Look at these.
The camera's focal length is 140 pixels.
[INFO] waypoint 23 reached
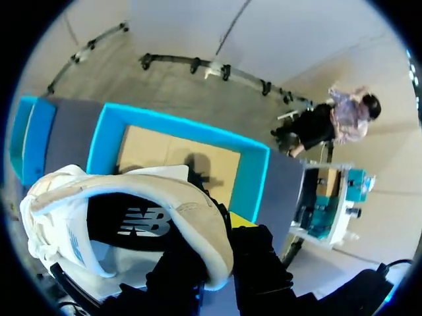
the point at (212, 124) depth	1211mm
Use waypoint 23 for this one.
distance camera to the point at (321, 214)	1012mm
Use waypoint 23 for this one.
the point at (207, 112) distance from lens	1200mm
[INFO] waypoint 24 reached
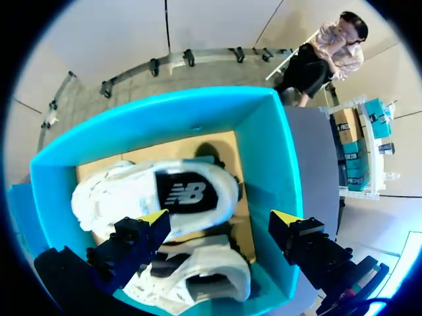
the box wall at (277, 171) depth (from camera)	139mm
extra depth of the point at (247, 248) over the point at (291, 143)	126mm
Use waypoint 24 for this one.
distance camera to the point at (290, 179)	118mm
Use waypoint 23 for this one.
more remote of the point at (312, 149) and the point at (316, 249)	the point at (312, 149)
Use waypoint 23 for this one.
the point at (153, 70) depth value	1036mm
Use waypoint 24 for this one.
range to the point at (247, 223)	244mm
